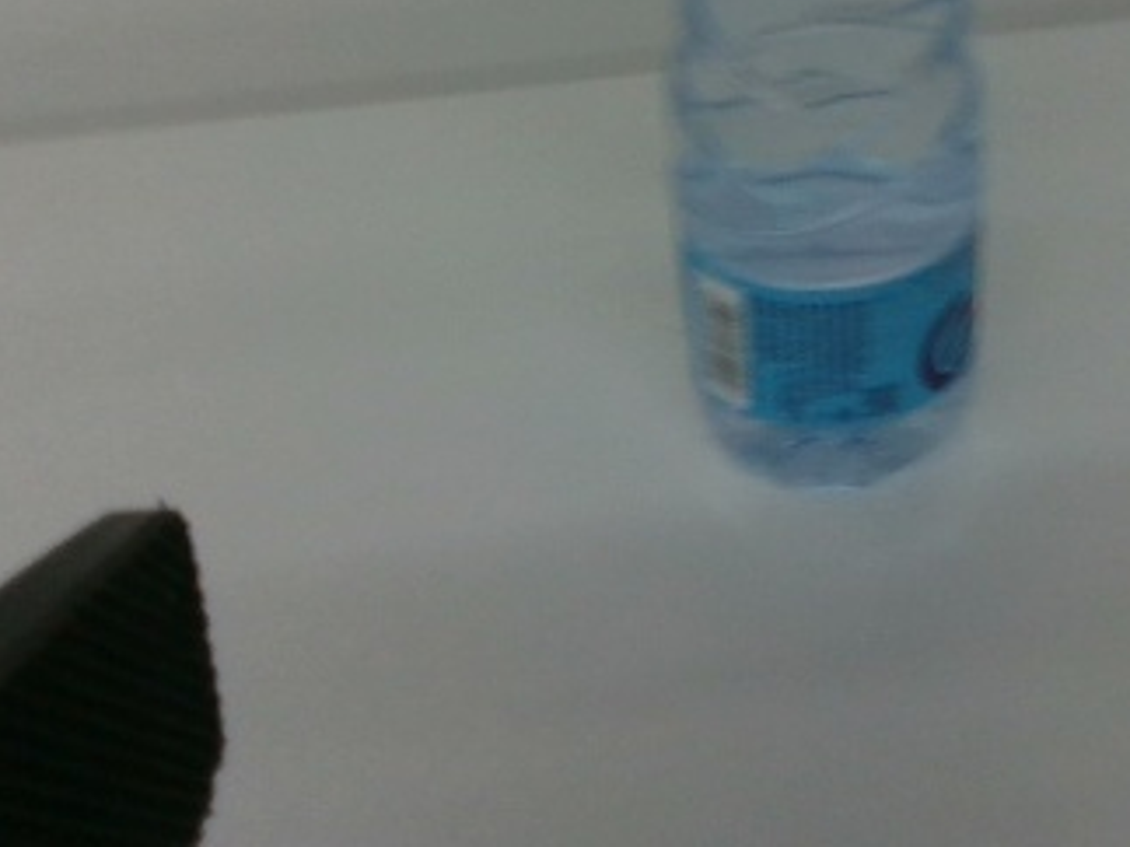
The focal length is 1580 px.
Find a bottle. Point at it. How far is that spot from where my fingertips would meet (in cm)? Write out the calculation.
Where the fingertips would meet: at (793, 651), depth ≈ 11.9 cm
Bottle: at (879, 264), depth ≈ 30.3 cm
Ahead = object depth - fingertip depth = 30.3 - 11.9 = 18.4 cm
Right of the fingertips ≈ 2.8 cm
Down from the fingertips ≈ -2.4 cm
Total distance = √(ahead² + right² + down²) = √(18.4² + 2.8² + (-2.4)²) = 18.8 cm
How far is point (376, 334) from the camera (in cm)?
43.1
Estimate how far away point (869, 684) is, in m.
0.322
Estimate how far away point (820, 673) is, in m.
0.325
